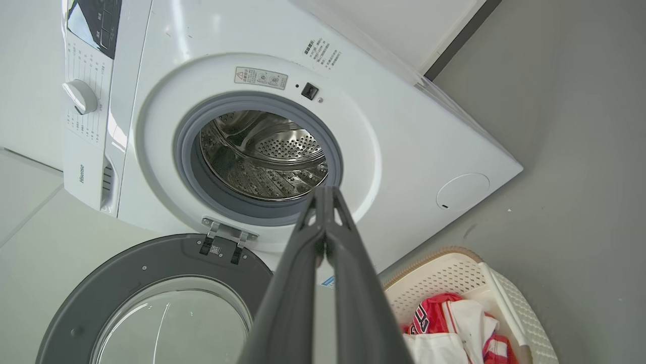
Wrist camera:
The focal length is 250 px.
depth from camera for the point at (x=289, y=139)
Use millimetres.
899 millimetres
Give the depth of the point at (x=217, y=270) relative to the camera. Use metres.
0.568 metres
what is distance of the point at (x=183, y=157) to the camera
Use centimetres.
49.7 centimetres
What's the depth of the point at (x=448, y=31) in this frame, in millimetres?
851 millimetres
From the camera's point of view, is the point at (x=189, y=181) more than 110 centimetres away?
No
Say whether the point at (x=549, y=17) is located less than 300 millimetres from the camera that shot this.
No
